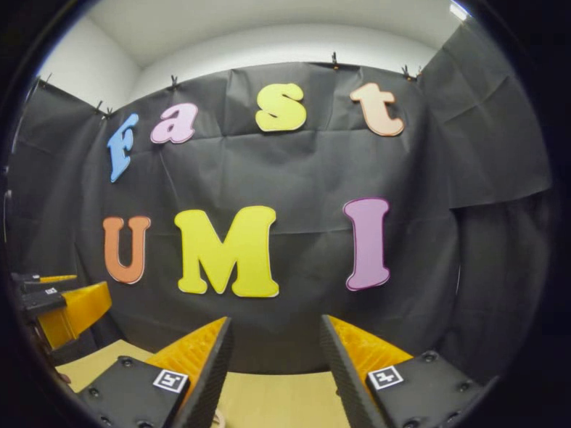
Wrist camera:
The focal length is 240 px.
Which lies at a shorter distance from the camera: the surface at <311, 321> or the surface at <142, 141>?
The surface at <311, 321> is closer.
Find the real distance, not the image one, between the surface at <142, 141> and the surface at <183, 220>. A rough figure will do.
Looks like 52 cm.
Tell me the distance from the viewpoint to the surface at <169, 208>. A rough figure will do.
The surface at <169, 208> sits about 80 cm away.
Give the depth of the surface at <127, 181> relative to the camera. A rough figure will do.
That's 88 cm.
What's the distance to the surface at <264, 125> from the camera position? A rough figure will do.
Depth: 81 cm.
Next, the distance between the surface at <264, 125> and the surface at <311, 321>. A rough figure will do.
I'd say 77 cm.
